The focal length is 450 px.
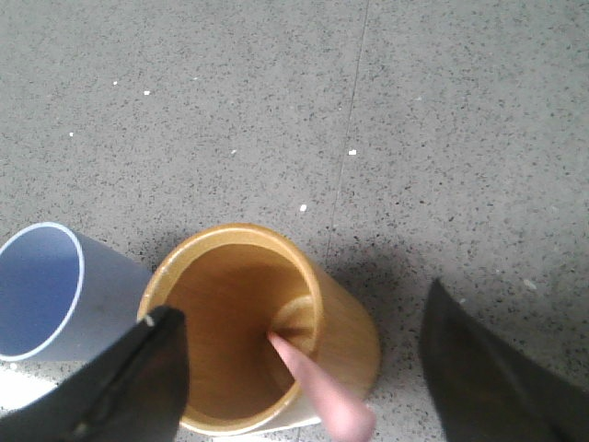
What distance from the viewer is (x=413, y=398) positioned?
26.4 centimetres

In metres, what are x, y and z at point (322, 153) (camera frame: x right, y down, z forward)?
(0.024, -0.044, 0.347)

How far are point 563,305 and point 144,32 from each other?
44.7 centimetres

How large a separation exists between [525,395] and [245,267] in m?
0.165

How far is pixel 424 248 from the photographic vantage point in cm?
29.4

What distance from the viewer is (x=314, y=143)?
35.3 cm

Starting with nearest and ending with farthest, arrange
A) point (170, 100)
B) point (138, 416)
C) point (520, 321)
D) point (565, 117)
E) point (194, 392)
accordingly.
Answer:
point (138, 416)
point (194, 392)
point (520, 321)
point (565, 117)
point (170, 100)

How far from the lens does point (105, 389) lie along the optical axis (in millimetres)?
76

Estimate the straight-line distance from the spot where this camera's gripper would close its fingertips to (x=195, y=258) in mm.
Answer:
98

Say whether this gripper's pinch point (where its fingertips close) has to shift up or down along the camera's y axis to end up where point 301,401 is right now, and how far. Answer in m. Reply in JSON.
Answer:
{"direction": "down", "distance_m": 0.037}

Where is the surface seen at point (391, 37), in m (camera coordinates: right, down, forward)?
(0.080, -0.138, 0.365)

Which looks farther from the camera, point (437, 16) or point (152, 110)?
point (152, 110)

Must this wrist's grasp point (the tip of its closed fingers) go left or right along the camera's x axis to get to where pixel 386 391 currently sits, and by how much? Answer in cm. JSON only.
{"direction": "right", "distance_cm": 5.4}

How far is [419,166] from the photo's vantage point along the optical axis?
316 mm

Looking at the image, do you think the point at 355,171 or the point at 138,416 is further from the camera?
the point at 355,171

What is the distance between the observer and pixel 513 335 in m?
0.258

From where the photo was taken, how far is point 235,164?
0.372 metres

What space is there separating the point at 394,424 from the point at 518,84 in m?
0.235

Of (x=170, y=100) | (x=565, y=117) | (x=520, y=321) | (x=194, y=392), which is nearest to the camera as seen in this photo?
(x=194, y=392)

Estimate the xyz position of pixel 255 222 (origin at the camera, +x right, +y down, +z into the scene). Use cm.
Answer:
(-2.8, 0.9, 34.4)

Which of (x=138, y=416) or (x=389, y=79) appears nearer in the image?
(x=138, y=416)

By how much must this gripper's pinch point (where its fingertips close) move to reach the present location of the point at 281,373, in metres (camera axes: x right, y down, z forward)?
(-0.009, 0.068, 0.162)

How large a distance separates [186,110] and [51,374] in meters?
0.244

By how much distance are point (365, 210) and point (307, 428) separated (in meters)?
0.144

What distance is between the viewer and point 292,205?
1.112 feet

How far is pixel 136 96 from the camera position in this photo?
17.50 inches

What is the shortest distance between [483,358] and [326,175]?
26.1cm
